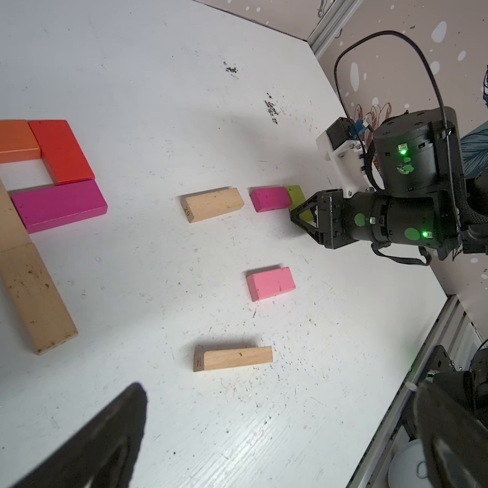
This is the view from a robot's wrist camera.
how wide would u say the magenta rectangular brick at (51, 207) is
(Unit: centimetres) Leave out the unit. 3.1
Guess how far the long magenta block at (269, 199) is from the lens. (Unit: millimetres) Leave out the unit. 388
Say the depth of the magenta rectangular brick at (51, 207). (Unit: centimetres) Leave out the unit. 22.7
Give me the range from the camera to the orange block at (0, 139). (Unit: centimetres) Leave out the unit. 22.3
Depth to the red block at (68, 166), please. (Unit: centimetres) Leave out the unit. 24.6
